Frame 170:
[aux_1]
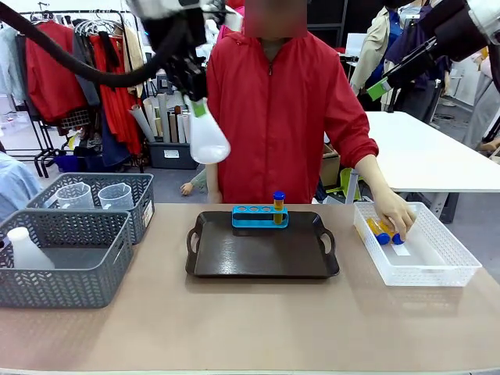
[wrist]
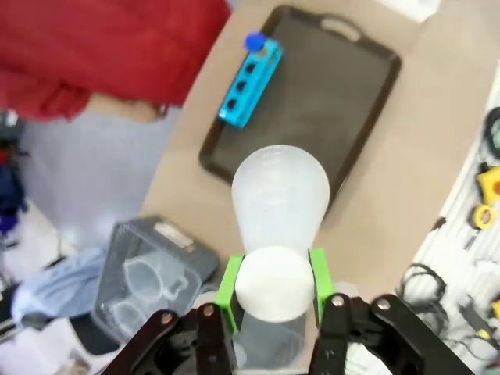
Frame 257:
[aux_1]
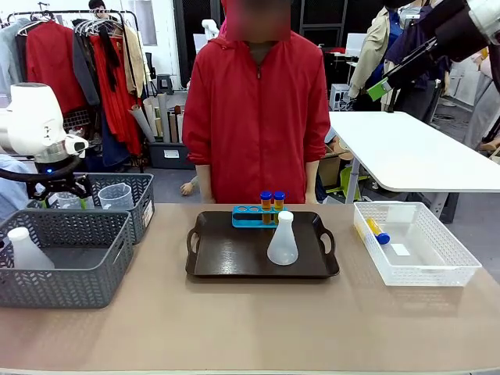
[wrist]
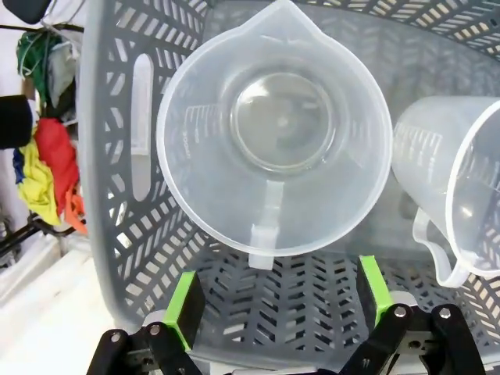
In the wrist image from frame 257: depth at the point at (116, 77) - 12 cm
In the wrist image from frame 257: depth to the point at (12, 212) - 152 cm
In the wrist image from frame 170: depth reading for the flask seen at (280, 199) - 18 cm
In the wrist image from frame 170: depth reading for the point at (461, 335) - 59 cm
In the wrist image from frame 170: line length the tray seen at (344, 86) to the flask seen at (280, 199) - 43 cm
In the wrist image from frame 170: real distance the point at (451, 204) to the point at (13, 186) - 306 cm
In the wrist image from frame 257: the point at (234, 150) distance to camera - 20 cm
